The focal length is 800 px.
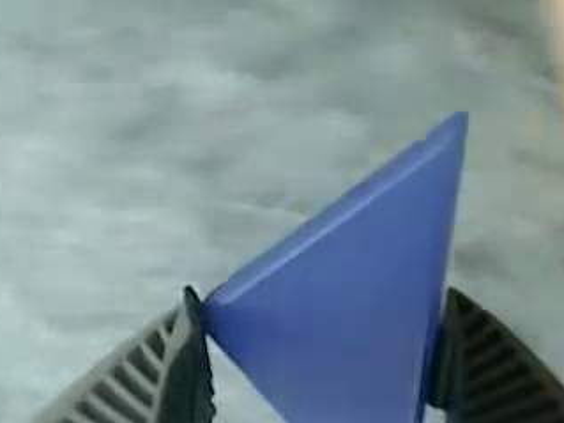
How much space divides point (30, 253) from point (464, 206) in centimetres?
9.9

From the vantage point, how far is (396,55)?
164 millimetres

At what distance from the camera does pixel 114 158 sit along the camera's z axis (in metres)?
0.17

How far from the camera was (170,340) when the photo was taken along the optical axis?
11.1cm

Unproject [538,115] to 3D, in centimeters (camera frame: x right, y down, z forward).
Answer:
(5.4, -2.0, 17.0)

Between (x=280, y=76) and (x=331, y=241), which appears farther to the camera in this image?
(x=280, y=76)

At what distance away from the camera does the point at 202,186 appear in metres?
0.18

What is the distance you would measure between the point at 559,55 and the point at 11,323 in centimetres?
13.8

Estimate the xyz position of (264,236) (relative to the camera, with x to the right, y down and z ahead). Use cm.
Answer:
(-0.4, 0.6, 18.4)

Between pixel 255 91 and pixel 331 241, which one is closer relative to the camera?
pixel 331 241

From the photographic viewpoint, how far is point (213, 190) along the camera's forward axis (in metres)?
0.18

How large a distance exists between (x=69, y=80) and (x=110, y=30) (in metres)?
0.01

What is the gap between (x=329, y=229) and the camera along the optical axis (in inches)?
4.41

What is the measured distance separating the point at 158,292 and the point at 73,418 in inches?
3.62

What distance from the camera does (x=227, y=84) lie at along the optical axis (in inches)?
6.59

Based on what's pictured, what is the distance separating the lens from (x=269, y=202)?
0.18m

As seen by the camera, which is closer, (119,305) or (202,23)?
(202,23)

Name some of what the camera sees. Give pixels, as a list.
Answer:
- blue triangle (349,330)
